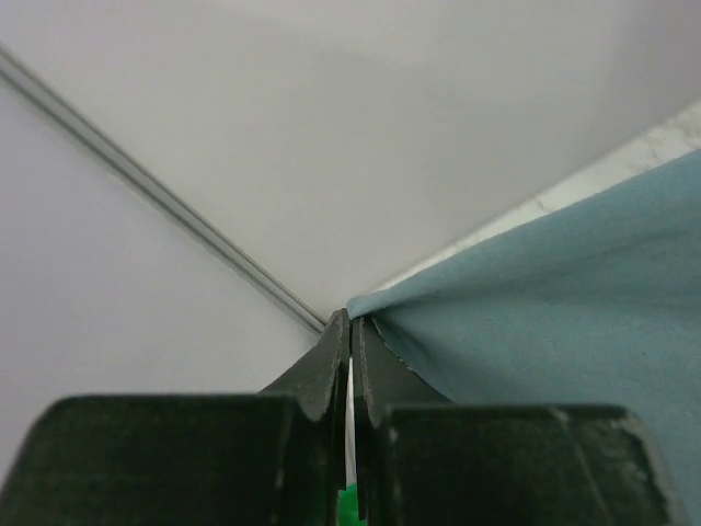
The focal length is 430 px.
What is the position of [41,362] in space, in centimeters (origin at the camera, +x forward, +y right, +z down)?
(39.3, -29.3, 9.0)

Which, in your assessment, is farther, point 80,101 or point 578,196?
point 578,196

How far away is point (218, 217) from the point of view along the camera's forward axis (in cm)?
73.8

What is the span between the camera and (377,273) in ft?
2.949

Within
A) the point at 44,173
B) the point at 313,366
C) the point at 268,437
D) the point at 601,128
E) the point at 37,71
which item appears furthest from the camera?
the point at 601,128

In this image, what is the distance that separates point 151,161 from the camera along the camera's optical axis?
25.56 inches

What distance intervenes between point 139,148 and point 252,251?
25.8 centimetres

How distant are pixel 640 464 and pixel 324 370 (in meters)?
0.067

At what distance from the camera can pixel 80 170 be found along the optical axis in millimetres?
563

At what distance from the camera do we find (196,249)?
71.1 centimetres

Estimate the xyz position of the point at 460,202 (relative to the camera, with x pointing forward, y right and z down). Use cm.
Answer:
(81.6, 19.7, -11.9)

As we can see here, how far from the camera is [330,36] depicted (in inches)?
22.96

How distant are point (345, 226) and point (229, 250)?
0.704ft

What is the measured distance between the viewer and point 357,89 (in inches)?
25.14

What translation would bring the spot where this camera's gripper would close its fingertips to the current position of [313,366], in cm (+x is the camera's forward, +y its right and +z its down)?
(-5.6, -0.8, 0.4)

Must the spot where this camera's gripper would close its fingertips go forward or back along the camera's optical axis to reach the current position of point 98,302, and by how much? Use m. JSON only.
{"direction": "forward", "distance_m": 0.332}

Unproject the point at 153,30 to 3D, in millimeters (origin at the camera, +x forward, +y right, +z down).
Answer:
(537, -257, -297)

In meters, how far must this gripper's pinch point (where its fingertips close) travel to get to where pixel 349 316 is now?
0.011

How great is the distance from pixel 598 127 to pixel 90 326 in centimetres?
84.1

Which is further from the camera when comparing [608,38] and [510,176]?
[510,176]

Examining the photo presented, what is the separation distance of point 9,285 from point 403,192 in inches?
22.75

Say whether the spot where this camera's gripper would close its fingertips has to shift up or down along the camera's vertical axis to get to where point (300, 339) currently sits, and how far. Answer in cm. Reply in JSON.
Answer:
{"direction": "down", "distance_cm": 13.2}

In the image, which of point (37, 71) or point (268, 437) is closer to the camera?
point (268, 437)

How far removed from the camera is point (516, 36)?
24.80 inches

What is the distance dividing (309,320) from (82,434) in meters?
0.900

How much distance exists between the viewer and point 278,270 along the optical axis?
2.766 feet

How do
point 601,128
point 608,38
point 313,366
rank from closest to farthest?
point 313,366 < point 608,38 < point 601,128
